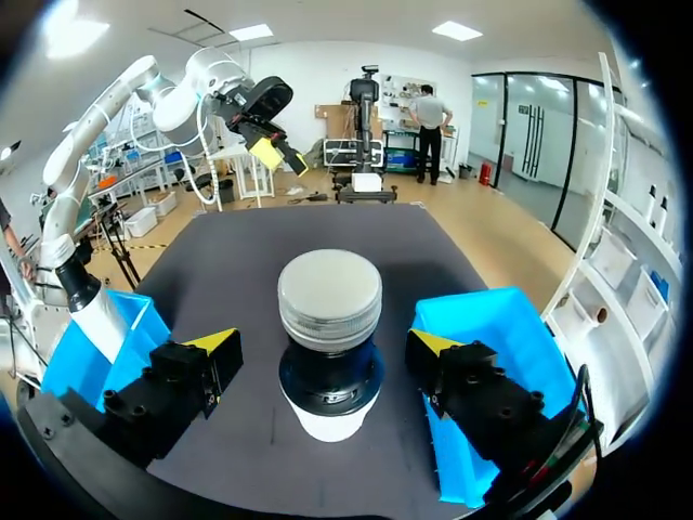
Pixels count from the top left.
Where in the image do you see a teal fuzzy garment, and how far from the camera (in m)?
Not in this picture

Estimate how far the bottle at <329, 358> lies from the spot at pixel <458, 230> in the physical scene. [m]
2.33

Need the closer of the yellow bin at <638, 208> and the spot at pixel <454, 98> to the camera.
Yellow bin not visible

